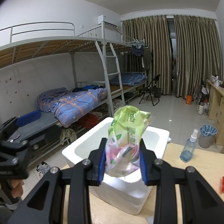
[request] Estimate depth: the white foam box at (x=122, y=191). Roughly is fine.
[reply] The camera is 12 cm from the white foam box at (x=122, y=191).
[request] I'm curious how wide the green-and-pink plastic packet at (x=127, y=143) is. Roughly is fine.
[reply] roughly 3 cm
